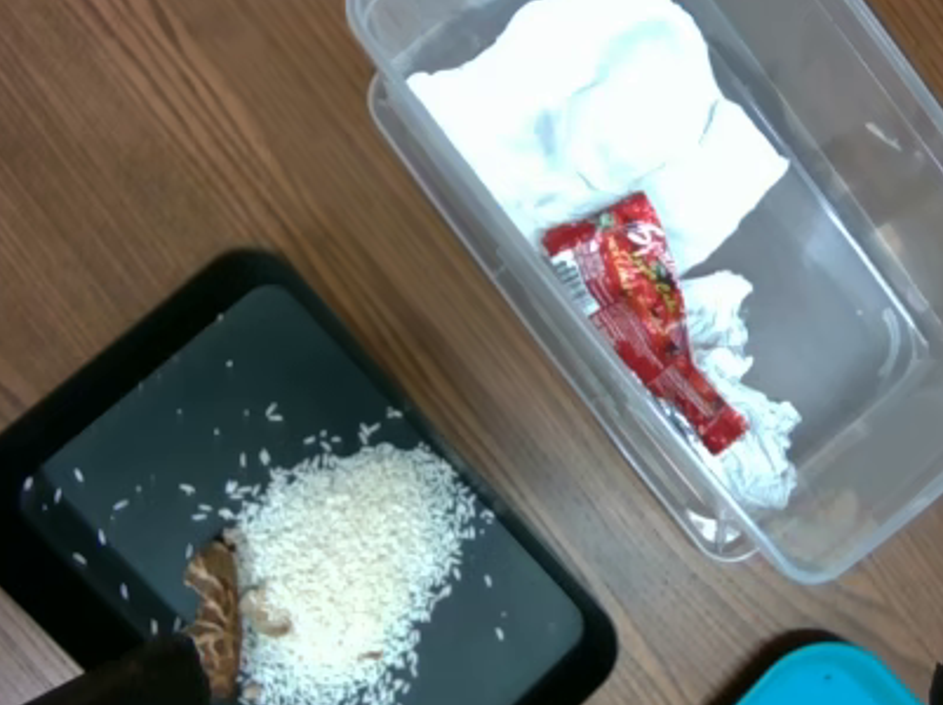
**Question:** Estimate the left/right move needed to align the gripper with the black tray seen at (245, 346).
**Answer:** Left: 16.6 cm

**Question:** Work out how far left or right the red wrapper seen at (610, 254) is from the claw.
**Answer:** Right: 1.7 cm

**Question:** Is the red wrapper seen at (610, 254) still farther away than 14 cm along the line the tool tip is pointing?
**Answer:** Yes

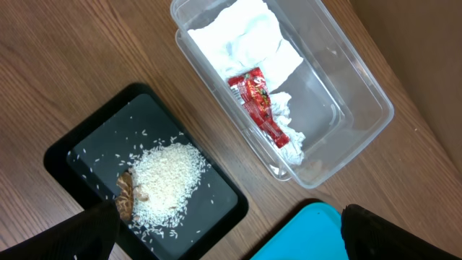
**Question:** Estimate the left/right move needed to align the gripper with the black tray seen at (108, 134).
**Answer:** Left: 20.0 cm

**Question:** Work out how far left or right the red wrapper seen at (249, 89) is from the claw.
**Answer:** Right: 2.7 cm

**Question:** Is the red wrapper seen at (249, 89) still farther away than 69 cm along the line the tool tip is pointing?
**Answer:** No

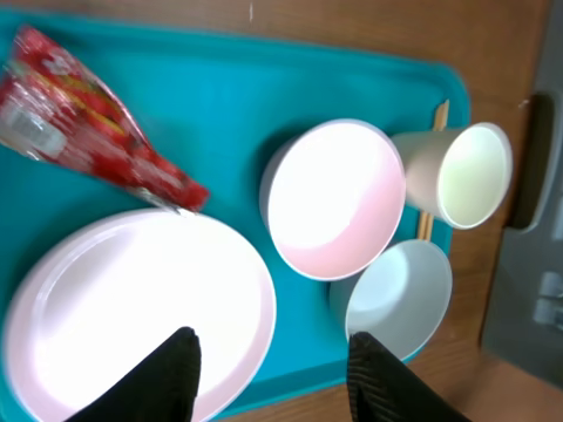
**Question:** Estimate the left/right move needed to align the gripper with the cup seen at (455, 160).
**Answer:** Right: 13.4 cm

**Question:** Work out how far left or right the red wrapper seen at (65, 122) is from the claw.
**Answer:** Left: 12.4 cm

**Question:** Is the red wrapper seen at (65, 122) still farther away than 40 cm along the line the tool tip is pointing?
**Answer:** No

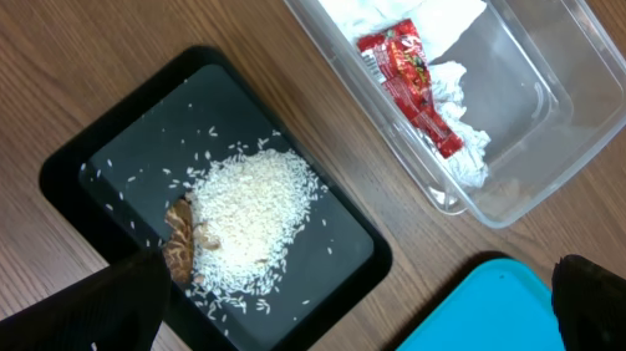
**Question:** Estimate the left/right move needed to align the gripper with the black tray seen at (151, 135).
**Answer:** Left: 20.0 cm

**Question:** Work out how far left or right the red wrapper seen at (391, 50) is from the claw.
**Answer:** Right: 2.5 cm

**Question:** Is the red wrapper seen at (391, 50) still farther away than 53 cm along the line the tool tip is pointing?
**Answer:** No

